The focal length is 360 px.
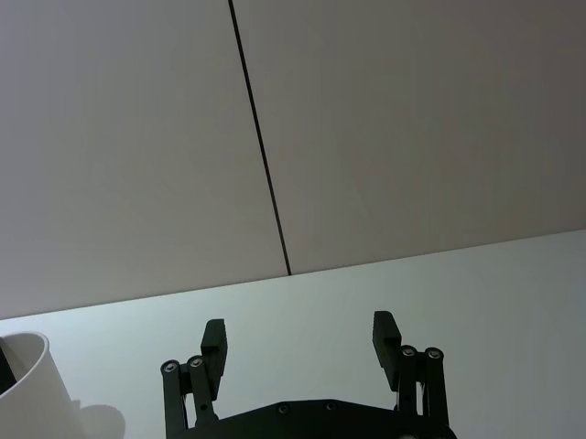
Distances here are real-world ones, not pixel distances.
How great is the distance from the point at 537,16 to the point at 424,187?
0.674 ft

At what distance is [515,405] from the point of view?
0.933 feet

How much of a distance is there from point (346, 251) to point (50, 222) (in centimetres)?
39.6

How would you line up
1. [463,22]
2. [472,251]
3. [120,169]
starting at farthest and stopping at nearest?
[472,251] → [120,169] → [463,22]

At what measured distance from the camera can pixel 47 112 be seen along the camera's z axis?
41.0cm

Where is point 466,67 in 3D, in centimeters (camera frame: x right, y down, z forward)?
(18.8, -16.3, 38.2)

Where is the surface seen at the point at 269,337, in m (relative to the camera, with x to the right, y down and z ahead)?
(-0.024, 0.133, 0.407)

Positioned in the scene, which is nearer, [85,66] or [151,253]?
[85,66]

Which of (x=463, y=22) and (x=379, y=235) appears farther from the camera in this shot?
(x=379, y=235)

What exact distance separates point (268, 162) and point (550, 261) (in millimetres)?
365

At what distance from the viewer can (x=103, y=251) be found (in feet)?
1.61

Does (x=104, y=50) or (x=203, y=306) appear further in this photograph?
(x=203, y=306)

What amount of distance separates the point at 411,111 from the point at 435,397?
0.35 meters

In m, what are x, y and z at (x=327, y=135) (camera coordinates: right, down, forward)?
(0.043, -0.098, 0.422)

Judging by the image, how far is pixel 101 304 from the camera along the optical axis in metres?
0.52

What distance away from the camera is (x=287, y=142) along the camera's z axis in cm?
42.6

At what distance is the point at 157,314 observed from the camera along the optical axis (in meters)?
0.48

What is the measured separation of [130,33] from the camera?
1.215 feet

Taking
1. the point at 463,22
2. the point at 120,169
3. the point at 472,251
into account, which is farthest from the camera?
the point at 472,251

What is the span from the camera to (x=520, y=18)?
359 millimetres

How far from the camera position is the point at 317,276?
1.609 feet

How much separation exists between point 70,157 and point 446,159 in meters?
0.46

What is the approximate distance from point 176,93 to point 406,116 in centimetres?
26.1
